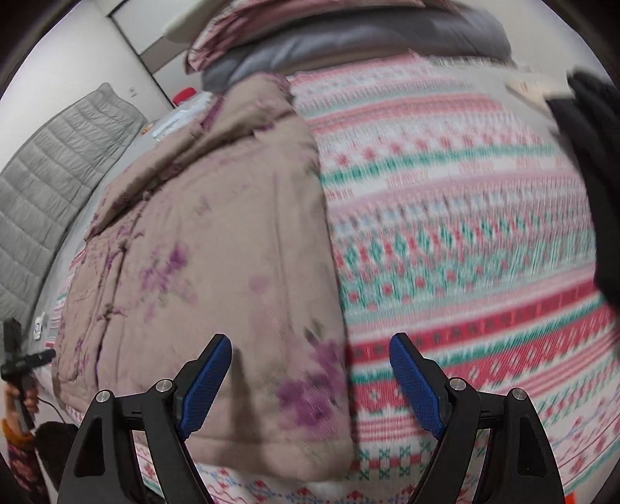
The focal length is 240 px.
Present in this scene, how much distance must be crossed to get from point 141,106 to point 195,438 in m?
2.208

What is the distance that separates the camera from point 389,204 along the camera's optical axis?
0.559 ft

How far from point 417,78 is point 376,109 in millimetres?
171

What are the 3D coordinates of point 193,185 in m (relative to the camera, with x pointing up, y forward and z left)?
(0.100, 0.253, 0.145)

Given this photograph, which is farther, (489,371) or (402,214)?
(402,214)

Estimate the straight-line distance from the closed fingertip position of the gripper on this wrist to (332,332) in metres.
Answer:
0.011

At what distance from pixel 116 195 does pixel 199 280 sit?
0.347 metres

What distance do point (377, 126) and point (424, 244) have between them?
0.564 feet

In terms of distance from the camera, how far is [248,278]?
14.8 cm

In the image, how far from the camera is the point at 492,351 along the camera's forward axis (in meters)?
0.098

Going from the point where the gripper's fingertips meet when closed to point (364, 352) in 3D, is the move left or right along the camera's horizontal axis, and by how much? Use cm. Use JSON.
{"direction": "right", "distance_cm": 2.8}

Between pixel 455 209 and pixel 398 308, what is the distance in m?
0.087

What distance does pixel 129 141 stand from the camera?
40.47 inches

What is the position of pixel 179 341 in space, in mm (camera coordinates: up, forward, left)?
(-52, 142, 93)

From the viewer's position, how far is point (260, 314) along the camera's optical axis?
0.133 m

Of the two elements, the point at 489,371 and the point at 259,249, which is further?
the point at 259,249

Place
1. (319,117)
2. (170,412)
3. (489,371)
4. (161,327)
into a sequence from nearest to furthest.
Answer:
(170,412) → (489,371) → (161,327) → (319,117)

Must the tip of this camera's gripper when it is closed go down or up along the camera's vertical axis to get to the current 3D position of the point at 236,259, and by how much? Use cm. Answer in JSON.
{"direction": "up", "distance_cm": 4.2}

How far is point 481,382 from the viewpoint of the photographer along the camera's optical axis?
3.64 inches

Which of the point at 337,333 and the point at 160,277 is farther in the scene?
the point at 160,277

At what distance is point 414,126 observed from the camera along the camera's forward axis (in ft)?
0.700

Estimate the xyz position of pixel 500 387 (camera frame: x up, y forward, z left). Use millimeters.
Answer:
(-65, 86, -100)

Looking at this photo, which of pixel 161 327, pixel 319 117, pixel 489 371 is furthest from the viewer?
pixel 319 117

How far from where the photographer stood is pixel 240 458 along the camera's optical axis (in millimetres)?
93

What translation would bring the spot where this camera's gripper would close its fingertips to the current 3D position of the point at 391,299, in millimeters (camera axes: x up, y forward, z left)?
(17, 7, -46)

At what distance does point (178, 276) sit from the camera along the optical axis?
17.3cm

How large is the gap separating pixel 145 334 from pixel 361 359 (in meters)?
0.170
